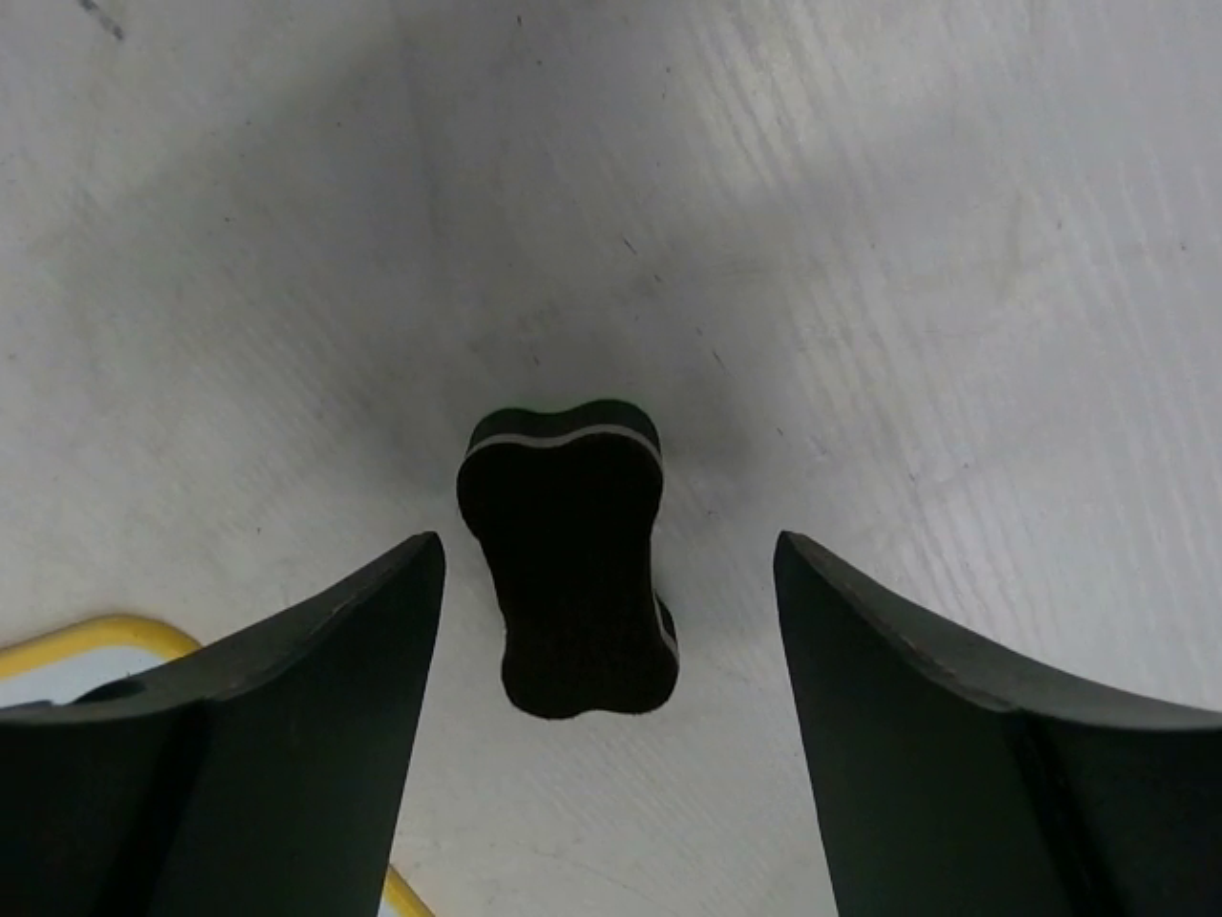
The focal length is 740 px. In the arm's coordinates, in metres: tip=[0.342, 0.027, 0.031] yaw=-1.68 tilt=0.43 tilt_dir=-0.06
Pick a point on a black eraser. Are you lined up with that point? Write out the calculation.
Black eraser: at (568, 558)
Spot straight below the gripper: (603, 550)
Error right in the picture ~ -0.007 m
Error up in the picture ~ -0.002 m
Picture right, in the arm's axes = (cos(yaw), sin(yaw)) = (cos(-1.68), sin(-1.68)) = (-0.109, -0.994)
Picture up, in the arm's axes = (-sin(yaw), cos(yaw)) = (0.994, -0.109)
Move = error right * picture right + error up * picture up = -0.007 * (-0.109, -0.994) + (-0.002) * (0.994, -0.109) = (-0.001, 0.007) m
Goal = tip + move = (0.342, 0.027) + (-0.001, 0.007) = (0.341, 0.034) m
Length of the move = sqrt((-0.001)**2 + 0.007**2) = 0.007 m
Lined up (within 0.02 m)? 0.007 < 0.02, so yes
